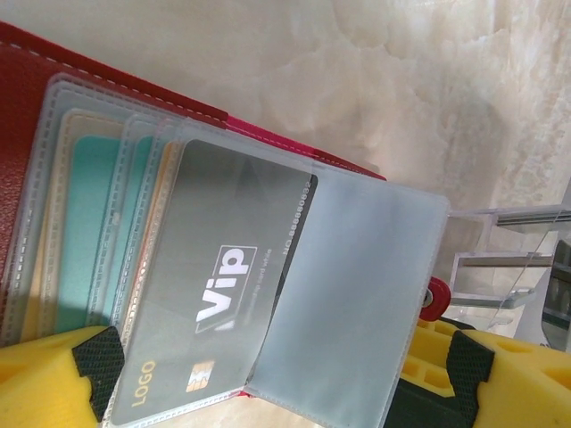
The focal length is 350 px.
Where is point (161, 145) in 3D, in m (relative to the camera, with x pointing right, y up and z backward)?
(-0.028, 0.017, -0.082)

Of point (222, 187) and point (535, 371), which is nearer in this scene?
point (535, 371)

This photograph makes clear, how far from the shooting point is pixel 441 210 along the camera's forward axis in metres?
0.114

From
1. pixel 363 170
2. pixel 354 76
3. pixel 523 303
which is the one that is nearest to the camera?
pixel 354 76

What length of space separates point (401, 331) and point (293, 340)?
3.9 cm

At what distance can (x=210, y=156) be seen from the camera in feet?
0.301

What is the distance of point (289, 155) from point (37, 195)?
73 millimetres

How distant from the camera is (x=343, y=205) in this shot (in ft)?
0.415

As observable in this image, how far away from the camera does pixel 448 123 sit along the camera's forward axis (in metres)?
0.217

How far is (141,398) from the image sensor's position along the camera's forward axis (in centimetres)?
10.4

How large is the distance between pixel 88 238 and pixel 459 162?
242 millimetres

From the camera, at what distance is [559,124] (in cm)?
42.1

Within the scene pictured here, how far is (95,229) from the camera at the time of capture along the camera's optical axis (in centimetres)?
8.0

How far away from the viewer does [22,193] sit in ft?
0.230

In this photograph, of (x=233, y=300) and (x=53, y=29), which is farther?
(x=233, y=300)

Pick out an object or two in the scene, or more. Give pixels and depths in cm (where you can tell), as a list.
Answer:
- black VIP credit card (223, 285): 11.1 cm
- clear acrylic stand (517, 259)

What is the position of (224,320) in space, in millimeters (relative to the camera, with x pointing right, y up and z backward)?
(-18, -34, -116)

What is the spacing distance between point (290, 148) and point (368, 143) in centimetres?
5.1
